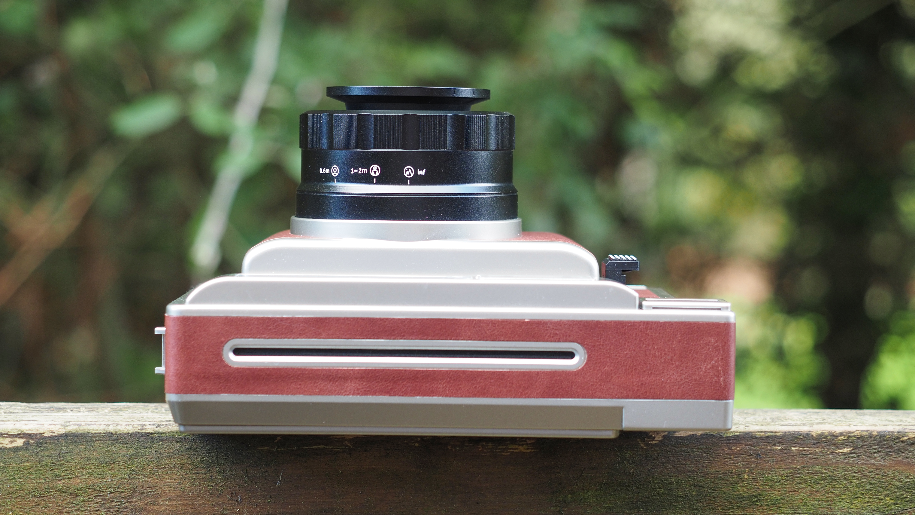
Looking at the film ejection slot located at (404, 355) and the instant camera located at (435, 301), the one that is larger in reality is the instant camera.
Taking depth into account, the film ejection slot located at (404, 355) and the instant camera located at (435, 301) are 2.0 cm apart.
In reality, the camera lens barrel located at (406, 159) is 7.3 cm wide.
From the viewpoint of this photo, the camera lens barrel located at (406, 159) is 42.5 cm away.
